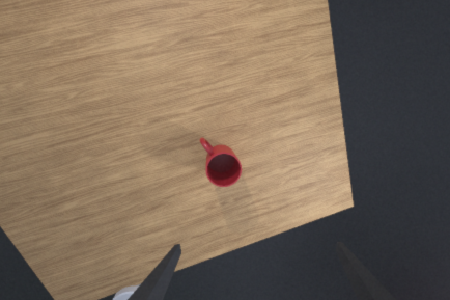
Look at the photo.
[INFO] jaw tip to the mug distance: 37.6 centimetres.
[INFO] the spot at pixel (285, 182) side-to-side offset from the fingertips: Right by 7.9 centimetres.
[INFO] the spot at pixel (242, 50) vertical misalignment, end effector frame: Up by 18.4 centimetres.
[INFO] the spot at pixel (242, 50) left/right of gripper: Left.
